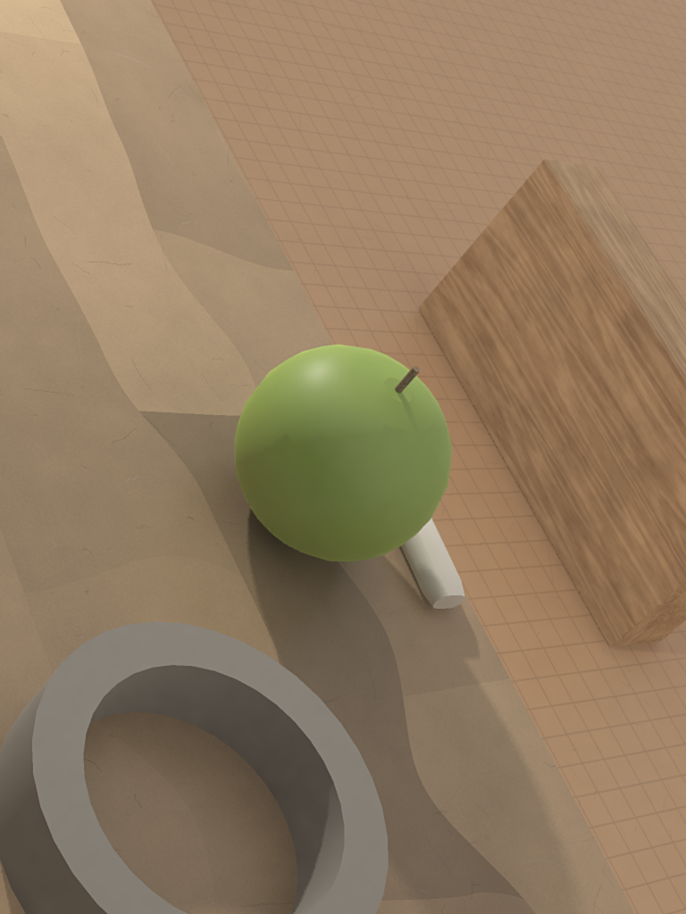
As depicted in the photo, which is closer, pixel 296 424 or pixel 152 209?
pixel 296 424

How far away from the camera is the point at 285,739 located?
49.3cm

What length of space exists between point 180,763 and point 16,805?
6.5cm

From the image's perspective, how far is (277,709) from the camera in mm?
490

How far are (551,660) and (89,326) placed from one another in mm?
1501

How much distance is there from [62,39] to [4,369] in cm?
18.6

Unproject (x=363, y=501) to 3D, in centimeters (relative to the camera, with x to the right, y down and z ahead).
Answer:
(0.6, 1.3, 53.2)

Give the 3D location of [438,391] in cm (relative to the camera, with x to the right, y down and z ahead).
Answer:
(11.9, -8.2, 224.0)

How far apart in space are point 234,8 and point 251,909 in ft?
7.318

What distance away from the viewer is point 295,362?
550mm

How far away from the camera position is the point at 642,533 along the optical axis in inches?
81.08

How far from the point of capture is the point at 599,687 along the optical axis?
6.706ft

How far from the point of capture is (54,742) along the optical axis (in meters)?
0.440

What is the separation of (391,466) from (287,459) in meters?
0.031

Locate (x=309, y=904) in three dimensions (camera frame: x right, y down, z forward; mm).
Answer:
(-9, 117, 468)

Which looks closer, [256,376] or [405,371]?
[405,371]

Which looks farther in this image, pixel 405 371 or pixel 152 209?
pixel 152 209

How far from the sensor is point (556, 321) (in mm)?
2154

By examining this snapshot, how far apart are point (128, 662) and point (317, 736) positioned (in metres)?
0.058

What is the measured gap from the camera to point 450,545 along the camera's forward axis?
81.00 inches

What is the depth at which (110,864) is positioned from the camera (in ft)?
1.399
